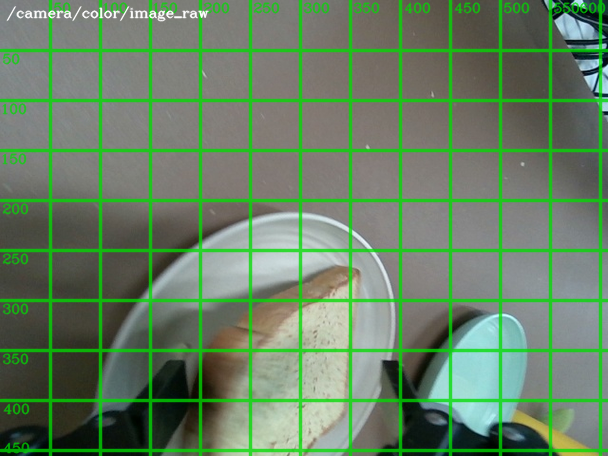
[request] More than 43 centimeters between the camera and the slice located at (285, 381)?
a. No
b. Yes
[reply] a. No
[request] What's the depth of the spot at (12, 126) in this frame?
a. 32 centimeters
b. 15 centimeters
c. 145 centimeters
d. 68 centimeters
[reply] b. 15 centimeters
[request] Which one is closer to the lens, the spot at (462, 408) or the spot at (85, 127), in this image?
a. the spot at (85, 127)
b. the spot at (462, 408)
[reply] a. the spot at (85, 127)
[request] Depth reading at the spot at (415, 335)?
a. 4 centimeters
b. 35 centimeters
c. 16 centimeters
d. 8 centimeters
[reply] b. 35 centimeters
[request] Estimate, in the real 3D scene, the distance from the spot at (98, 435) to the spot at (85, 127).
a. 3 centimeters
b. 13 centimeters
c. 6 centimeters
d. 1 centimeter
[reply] b. 13 centimeters
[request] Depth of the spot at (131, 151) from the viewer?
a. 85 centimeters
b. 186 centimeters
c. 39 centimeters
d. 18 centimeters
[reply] d. 18 centimeters
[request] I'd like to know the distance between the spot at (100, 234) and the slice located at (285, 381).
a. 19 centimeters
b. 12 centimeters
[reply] b. 12 centimeters
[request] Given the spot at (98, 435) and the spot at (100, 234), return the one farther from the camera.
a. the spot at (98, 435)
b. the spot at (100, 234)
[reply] b. the spot at (100, 234)
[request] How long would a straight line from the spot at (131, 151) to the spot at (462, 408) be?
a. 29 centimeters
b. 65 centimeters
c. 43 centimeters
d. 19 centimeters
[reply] c. 43 centimeters
